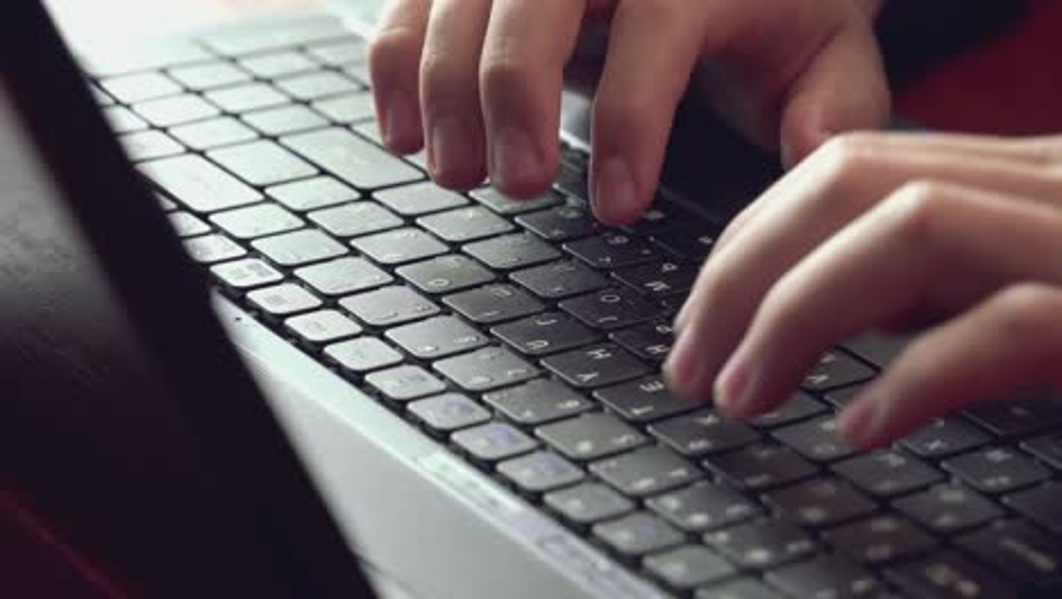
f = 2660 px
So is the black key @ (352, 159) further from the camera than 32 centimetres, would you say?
Yes.
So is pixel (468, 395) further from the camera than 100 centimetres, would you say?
No.
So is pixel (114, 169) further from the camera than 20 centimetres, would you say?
Yes.
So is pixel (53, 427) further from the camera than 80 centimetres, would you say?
No.
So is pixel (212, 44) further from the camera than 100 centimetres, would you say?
No.
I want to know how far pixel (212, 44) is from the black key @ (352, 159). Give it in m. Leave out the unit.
0.091
